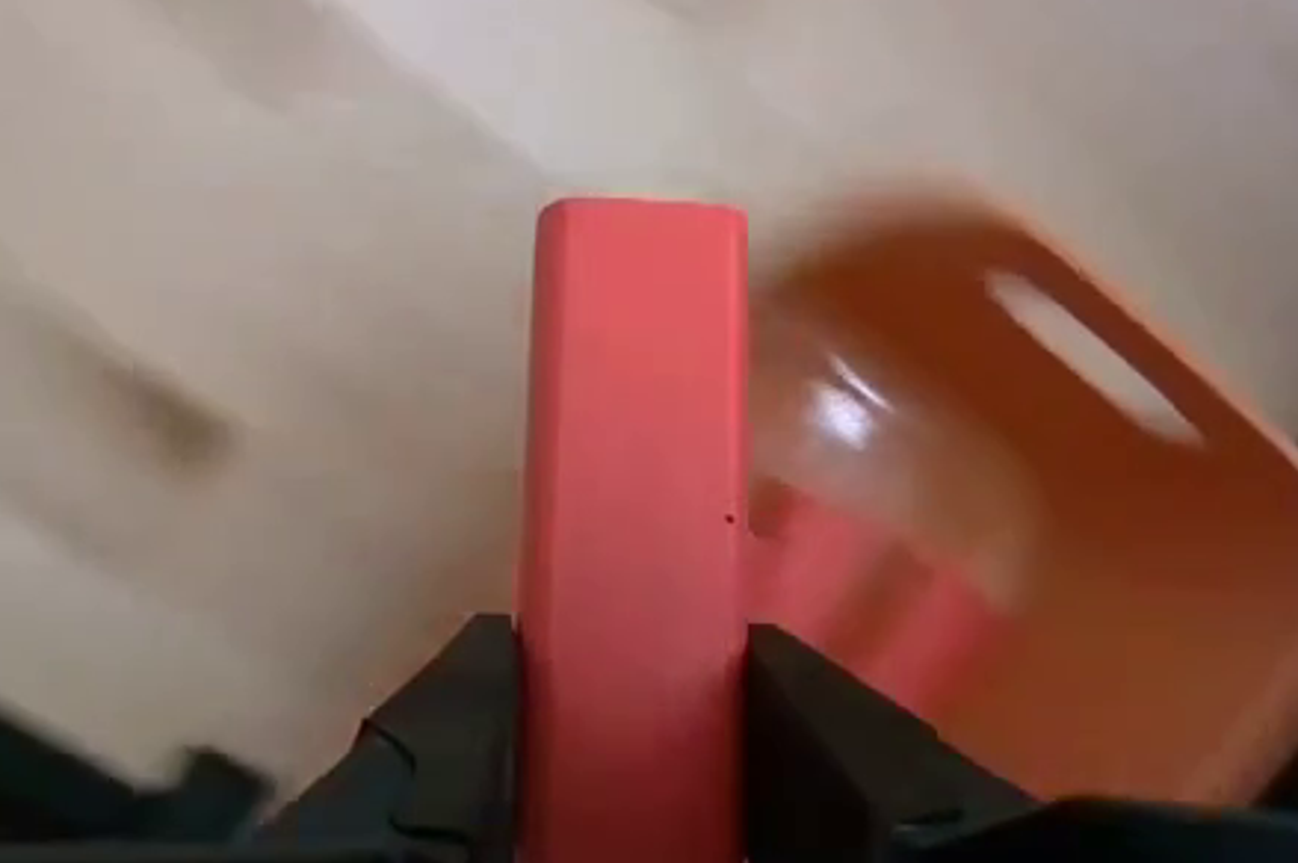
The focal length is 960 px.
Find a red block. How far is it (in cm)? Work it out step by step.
Position in the image: (637, 456)
Edge pixels: (525, 551), (741, 554)
Span in pixels = √((741 − 525)² + (554 − 551)²) = 216 px
True span ≈ 2.4 cm
Distance from the camera = focal length × true span ÷ span in pixels = 960 × 2.4 ÷ 216 = 10.7 cm
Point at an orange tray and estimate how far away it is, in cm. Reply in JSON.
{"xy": [1166, 542], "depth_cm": 21.7}
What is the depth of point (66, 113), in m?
0.217
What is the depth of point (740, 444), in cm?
10.7
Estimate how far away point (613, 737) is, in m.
0.098
